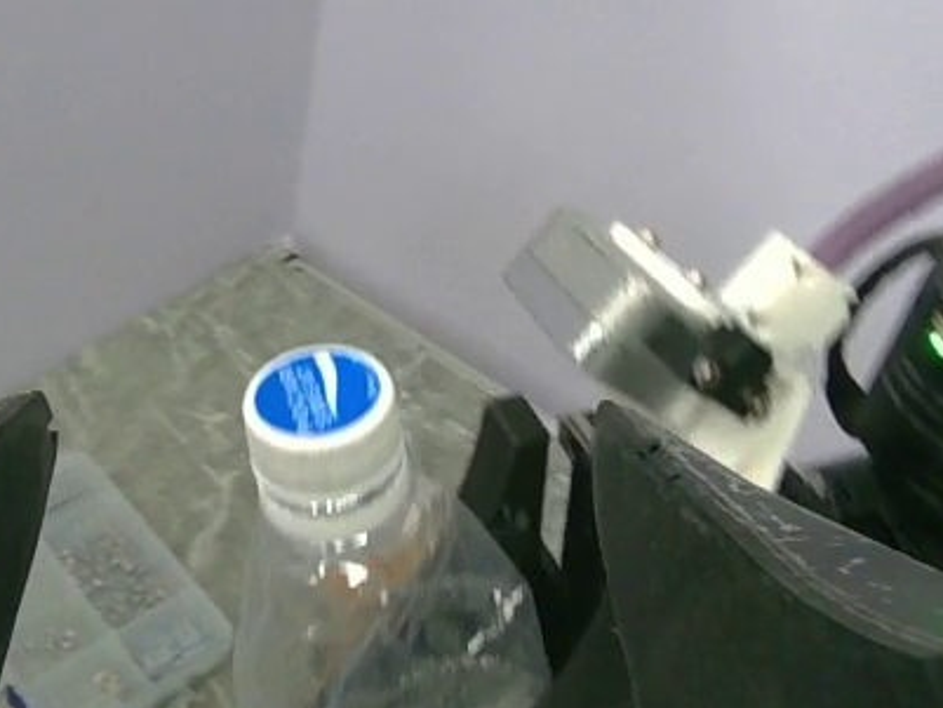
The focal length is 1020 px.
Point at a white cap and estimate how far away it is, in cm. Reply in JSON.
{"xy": [318, 408], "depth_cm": 19.5}
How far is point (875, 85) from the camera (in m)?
0.690
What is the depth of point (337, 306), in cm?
102.3
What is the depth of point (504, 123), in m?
0.887
